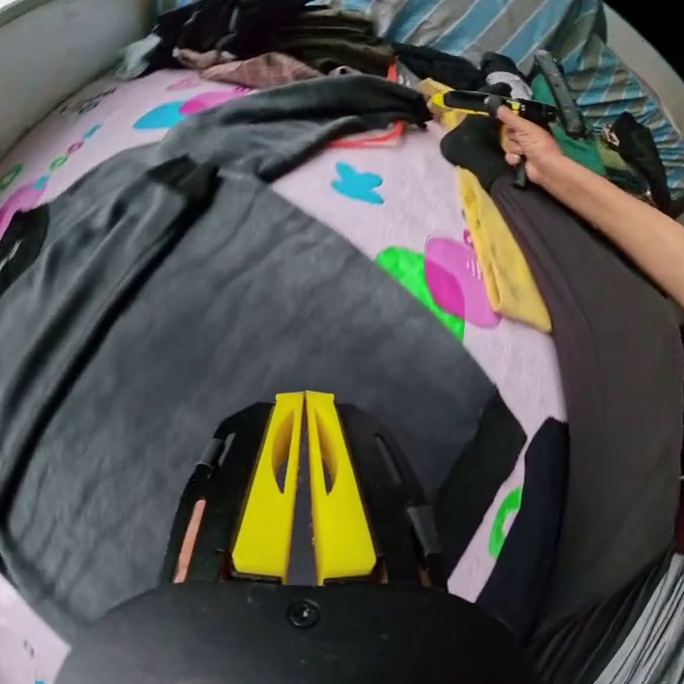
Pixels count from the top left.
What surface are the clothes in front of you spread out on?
They are spread out on a pale pink sheet with colourful printed shapes.

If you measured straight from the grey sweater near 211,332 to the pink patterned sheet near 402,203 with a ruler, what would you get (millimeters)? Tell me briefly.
Looks like 304 mm.

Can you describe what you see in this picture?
A dark grey long-sleeved garment is spread out on a pink patterned sheet in front of my yellow-tipped gripper, with other clothes around it and a person's hand holding a black and yellow device at the upper right.

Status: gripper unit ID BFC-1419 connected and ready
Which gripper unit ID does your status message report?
The status message reports gripper unit ID BFC-1419.

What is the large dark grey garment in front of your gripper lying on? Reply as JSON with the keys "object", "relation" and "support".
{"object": "dark grey long-sleeved garment", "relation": "on", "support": "pink patterned sheet"}

